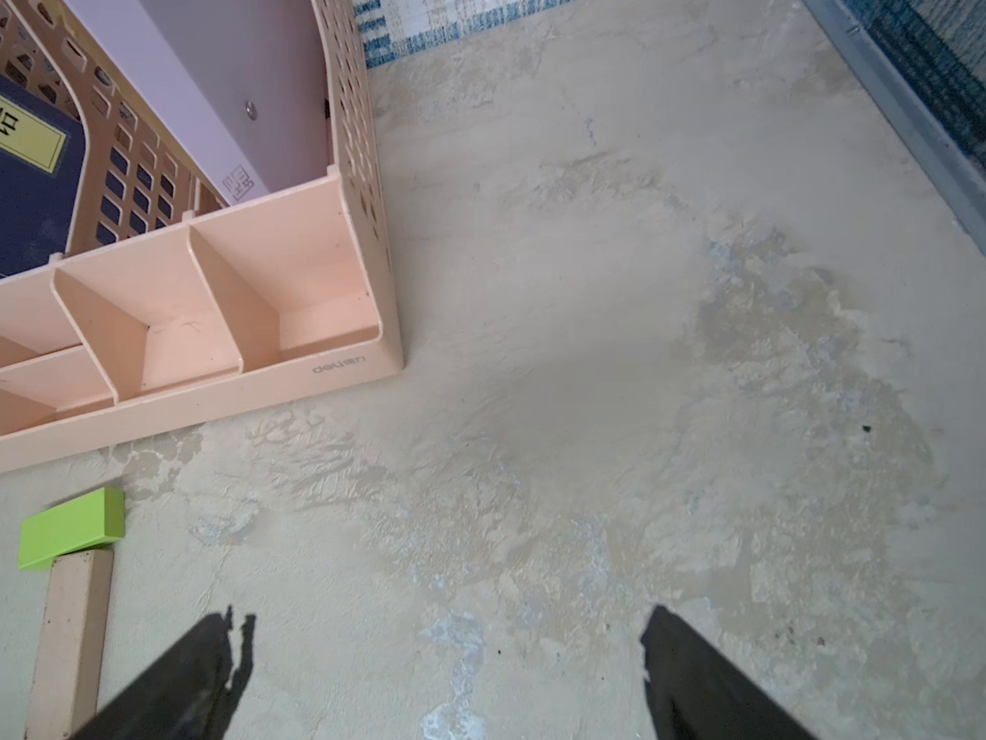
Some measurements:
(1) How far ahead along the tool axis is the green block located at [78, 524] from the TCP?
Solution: 15.0cm
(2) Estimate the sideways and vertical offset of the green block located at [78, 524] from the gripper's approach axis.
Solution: left 22.4cm and down 10.2cm
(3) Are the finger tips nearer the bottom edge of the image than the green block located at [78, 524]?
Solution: yes
